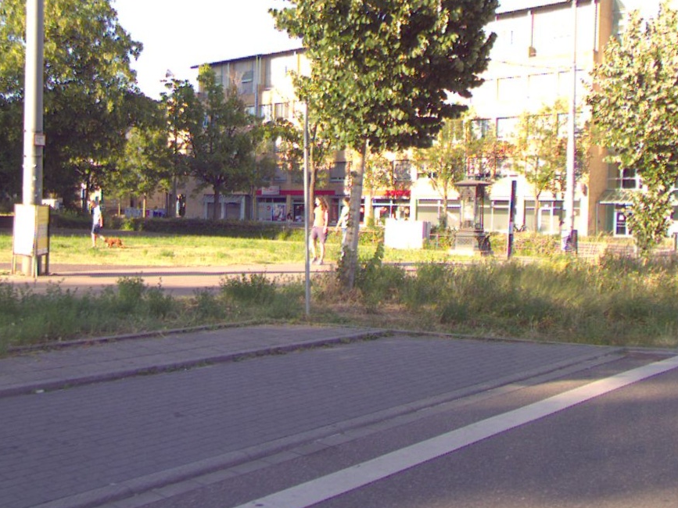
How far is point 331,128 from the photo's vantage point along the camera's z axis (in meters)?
13.0

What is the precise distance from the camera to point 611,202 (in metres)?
74.3

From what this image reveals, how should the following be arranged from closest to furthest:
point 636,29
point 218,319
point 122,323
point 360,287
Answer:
point 122,323 < point 218,319 < point 360,287 < point 636,29

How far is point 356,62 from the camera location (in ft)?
38.2

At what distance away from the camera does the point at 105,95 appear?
1548 inches

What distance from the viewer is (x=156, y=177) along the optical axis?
5886 centimetres

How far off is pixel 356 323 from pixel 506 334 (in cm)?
188

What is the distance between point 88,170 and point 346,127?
184 feet

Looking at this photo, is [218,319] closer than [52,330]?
No

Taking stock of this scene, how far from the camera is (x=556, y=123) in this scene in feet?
224

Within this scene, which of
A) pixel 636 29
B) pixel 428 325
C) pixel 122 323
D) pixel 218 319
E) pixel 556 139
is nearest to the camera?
pixel 122 323

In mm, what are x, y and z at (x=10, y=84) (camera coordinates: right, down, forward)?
(-16616, -8308, 36955)

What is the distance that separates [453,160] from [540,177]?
784 cm

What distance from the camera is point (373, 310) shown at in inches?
459

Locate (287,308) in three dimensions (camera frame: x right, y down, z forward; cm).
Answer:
(-71, 70, 1050)

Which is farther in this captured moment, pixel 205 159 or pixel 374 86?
pixel 205 159

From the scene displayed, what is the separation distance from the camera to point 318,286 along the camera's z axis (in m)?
12.4

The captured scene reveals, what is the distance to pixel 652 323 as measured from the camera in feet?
39.4

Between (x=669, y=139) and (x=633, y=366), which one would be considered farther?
(x=669, y=139)

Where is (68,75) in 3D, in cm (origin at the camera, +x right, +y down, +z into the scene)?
(-1391, -892, 3818)

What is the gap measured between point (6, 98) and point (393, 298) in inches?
1533

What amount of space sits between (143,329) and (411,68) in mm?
5308

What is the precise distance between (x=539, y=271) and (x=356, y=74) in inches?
185
